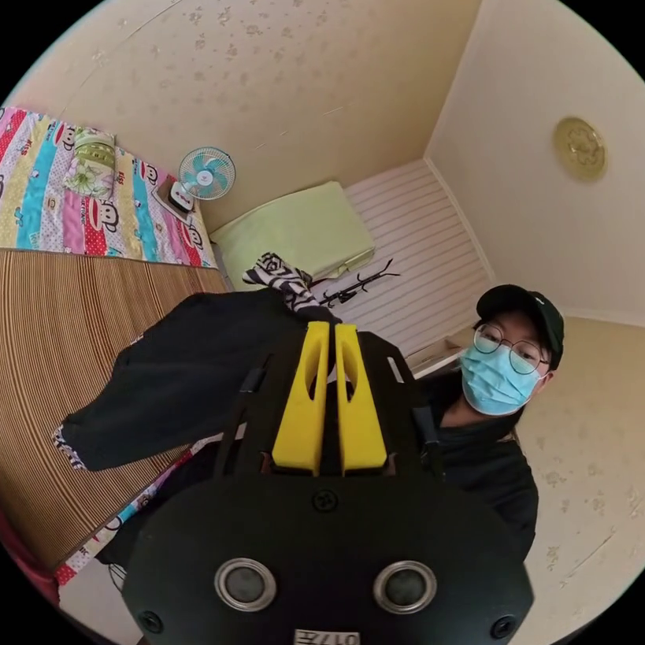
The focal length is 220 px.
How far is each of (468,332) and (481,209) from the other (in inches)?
60.71

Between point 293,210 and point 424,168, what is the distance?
6.517 ft

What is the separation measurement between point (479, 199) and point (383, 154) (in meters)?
1.277

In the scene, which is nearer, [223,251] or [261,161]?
[261,161]

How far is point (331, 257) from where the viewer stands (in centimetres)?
226.7

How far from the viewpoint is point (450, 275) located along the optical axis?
247.2cm

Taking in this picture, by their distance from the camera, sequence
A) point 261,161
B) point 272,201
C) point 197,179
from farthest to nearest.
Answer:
point 272,201 > point 261,161 > point 197,179

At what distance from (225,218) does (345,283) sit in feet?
4.918

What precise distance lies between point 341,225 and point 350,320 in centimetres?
103.8

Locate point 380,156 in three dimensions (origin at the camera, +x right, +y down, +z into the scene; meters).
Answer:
(0.663, -1.983, 2.157)

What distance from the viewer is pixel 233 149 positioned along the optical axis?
1298mm

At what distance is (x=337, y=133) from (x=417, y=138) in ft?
3.905

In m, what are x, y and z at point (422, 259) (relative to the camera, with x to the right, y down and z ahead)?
(1.217, -0.778, 2.486)

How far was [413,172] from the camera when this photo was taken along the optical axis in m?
2.486

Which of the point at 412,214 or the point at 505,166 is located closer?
the point at 505,166

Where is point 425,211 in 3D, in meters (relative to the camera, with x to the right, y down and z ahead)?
(1.324, -1.457, 2.492)

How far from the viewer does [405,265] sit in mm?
2490

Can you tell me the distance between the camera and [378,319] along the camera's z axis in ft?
8.211

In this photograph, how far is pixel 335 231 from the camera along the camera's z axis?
2260 millimetres

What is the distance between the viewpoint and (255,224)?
7.296 ft

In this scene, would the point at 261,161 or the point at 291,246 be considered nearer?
the point at 261,161

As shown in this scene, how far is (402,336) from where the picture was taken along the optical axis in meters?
2.498

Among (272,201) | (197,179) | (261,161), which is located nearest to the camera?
(197,179)
